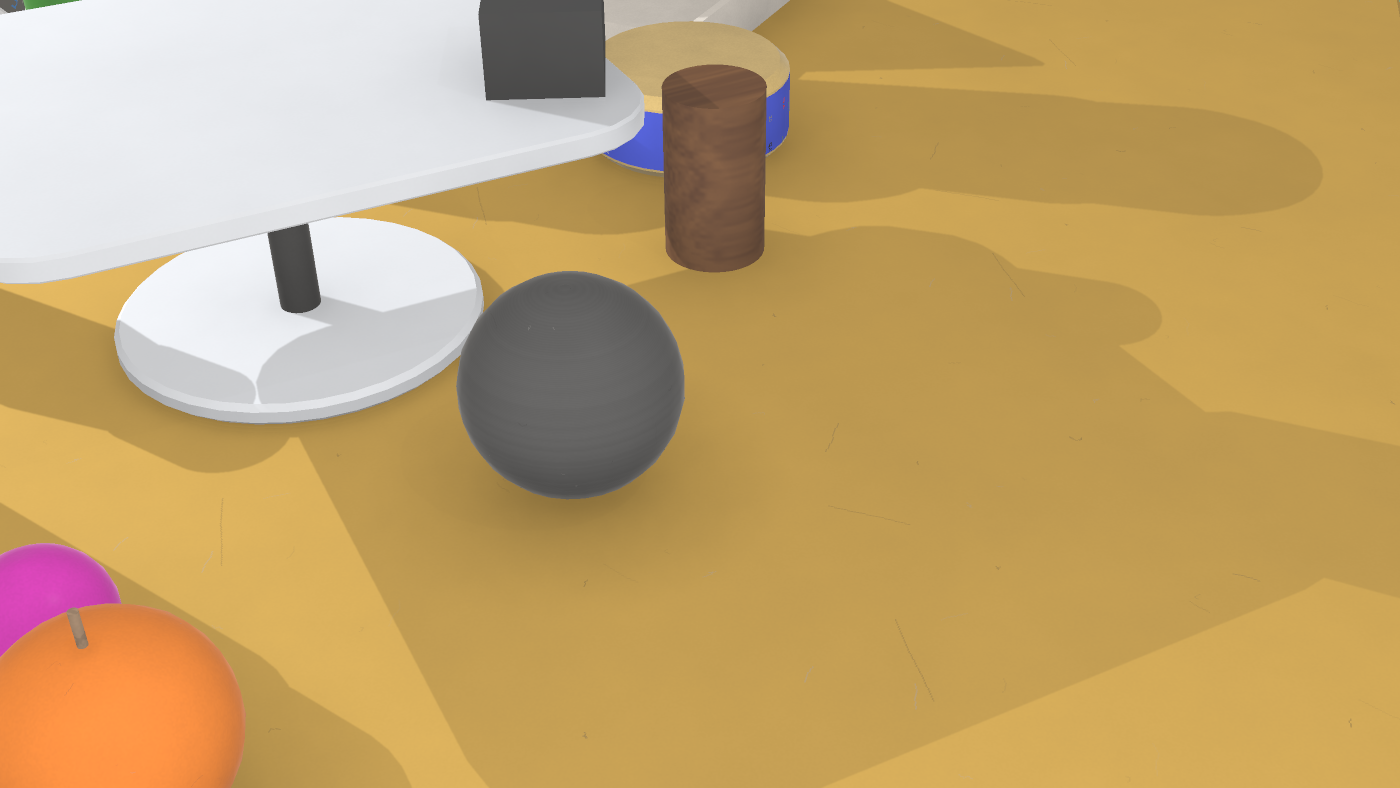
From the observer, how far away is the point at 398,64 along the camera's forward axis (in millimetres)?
530

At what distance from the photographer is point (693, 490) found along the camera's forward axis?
1.644ft

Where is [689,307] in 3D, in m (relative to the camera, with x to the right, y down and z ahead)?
(-0.004, -0.031, 0.586)

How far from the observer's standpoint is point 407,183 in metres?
0.468

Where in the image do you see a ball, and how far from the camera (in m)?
(570, 385), 0.455 m

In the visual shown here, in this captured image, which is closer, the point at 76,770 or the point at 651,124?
the point at 76,770

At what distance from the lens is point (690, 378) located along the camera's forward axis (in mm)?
550

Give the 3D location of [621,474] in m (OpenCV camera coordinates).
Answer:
(-0.022, 0.023, 0.473)

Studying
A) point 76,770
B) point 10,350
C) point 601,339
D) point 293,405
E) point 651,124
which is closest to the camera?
point 76,770

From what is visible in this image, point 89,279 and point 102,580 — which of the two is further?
point 89,279

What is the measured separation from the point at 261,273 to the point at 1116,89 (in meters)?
0.379

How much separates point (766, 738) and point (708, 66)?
0.272 meters

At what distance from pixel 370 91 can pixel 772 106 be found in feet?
0.656

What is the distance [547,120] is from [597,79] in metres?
0.022

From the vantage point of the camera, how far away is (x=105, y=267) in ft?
1.443

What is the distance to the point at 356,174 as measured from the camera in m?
0.468

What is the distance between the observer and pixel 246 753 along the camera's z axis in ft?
1.364

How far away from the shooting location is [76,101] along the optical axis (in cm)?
50.9
